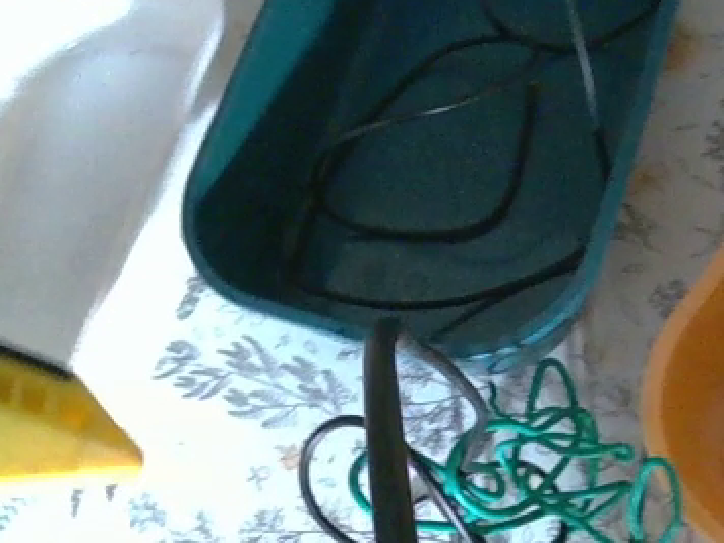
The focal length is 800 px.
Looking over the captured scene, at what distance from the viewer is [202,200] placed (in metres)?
0.32

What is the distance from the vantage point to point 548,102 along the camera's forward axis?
1.157ft

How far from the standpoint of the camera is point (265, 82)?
1.129 ft

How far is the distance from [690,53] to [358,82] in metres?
0.15

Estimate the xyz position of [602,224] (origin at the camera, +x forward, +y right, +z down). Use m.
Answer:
(0.256, 0.079, -0.015)

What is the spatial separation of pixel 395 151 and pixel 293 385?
11.6 cm

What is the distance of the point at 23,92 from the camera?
450mm

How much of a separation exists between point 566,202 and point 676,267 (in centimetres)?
5.3

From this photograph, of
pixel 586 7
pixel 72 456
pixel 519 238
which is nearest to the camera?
pixel 72 456

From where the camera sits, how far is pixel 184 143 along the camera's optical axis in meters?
0.41

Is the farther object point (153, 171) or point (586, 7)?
point (153, 171)

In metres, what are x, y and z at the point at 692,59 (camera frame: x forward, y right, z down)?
(0.341, 0.143, -0.091)

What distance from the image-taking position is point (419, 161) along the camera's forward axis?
1.190ft

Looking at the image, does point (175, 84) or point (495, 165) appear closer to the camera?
point (495, 165)

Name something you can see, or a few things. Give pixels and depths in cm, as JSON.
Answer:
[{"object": "orange plastic tub", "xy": [682, 356], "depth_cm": 25.1}]

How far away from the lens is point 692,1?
1.157ft

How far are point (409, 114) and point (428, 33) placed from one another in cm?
4.6

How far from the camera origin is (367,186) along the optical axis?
0.37m
